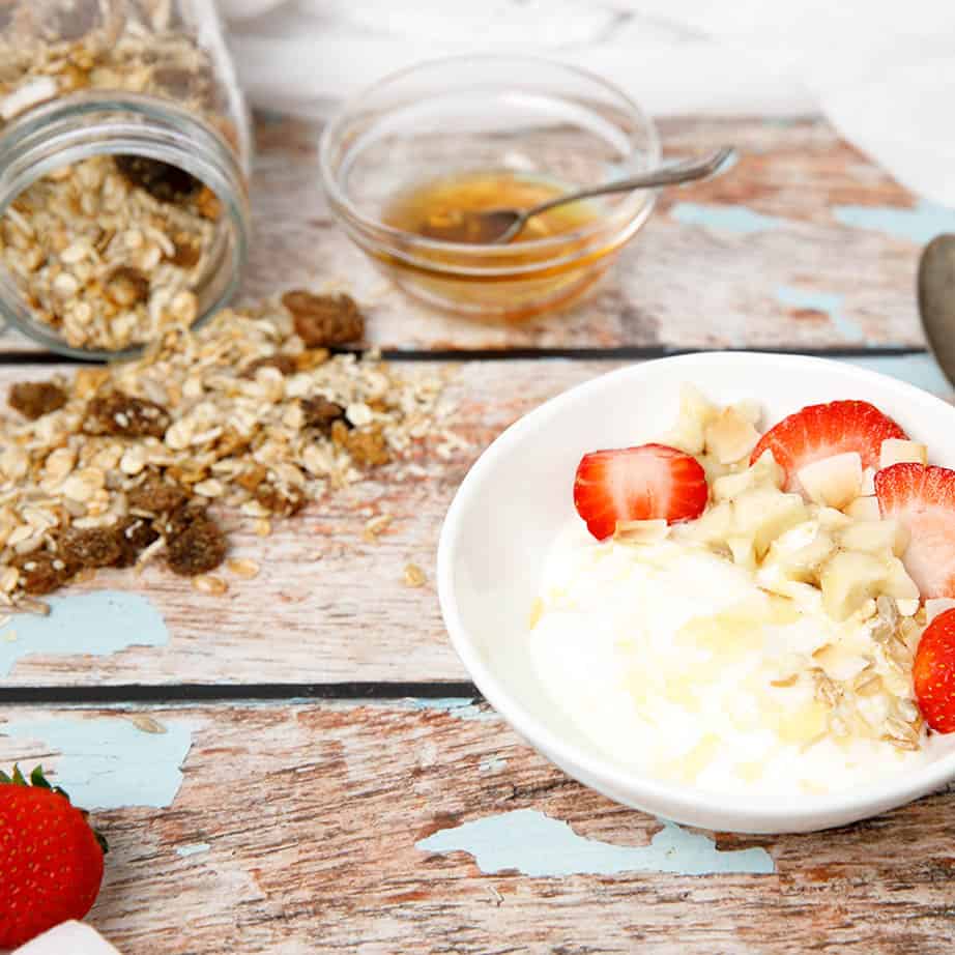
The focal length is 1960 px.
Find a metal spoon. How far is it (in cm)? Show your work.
Location: (517, 219)
Edge pixels: (430, 237), (732, 152)
Apparent size = √((732 − 430)² + (237 − 152)²) = 314 px
Physical size ≈ 8.2 cm
Depth = focal length × physical size / apparent size = 1960 × 8.2 / 314 = 51.2 cm
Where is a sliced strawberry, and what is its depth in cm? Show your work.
Location: (827, 436)
Edge pixels: (754, 451), (893, 422)
Apparent size = √((893 − 754)² + (451 − 422)²) = 142 px
Physical size ≈ 2.9 cm
Depth = focal length × physical size / apparent size = 1960 × 2.9 / 142 = 40.0 cm
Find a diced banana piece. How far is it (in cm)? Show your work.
Location: (691, 421)
Edge pixels: (685, 451), (698, 389)
Apparent size = √((698 − 685)² + (451 − 389)²) = 63 px
Physical size ≈ 1.3 cm
Depth = focal length × physical size / apparent size = 1960 × 1.3 / 63 = 40.4 cm
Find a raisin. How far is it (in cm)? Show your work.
Location: (157, 178)
Edge pixels: (113, 157), (198, 192)
Apparent size = √((198 − 113)² + (192 − 157)²) = 92 px
Physical size ≈ 2.3 cm
Depth = focal length × physical size / apparent size = 1960 × 2.3 / 92 = 49.0 cm
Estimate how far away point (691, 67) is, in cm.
57.2
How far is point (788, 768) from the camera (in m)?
0.363
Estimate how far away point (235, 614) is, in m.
0.432
